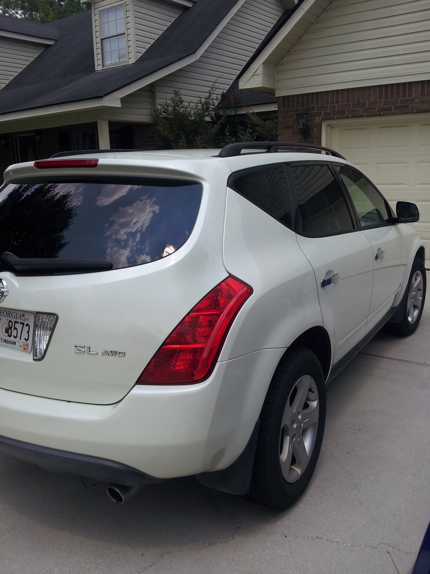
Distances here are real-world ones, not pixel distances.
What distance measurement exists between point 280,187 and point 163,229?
3.06ft

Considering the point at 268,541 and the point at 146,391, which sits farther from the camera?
the point at 268,541

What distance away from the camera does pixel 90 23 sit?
17.4 metres

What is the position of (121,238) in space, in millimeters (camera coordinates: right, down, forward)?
(-403, -207, 2270)

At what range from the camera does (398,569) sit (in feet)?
7.69

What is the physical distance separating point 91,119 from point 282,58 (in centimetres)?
486

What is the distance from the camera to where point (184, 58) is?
492 inches

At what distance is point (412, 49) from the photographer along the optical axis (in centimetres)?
827

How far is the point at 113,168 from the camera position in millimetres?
2400

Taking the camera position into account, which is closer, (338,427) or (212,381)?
(212,381)

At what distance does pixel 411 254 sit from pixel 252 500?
3157mm

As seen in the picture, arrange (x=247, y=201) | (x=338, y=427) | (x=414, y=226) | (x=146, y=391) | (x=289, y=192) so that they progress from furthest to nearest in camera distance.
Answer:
1. (x=414, y=226)
2. (x=338, y=427)
3. (x=289, y=192)
4. (x=247, y=201)
5. (x=146, y=391)

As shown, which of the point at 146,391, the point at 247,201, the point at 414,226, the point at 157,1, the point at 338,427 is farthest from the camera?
the point at 157,1

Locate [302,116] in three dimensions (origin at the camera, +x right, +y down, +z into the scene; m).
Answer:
(1.56, -3.03, 9.39)

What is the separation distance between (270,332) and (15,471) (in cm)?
188

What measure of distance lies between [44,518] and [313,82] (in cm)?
864

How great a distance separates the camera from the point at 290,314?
2.59 metres

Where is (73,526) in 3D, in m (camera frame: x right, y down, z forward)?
(-0.72, 1.22, 2.68)

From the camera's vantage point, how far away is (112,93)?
10977mm

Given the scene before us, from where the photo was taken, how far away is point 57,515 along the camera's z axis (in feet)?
9.07

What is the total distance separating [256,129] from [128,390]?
1144 cm

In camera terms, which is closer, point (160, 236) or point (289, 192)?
point (160, 236)

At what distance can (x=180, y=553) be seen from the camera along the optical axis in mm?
2488
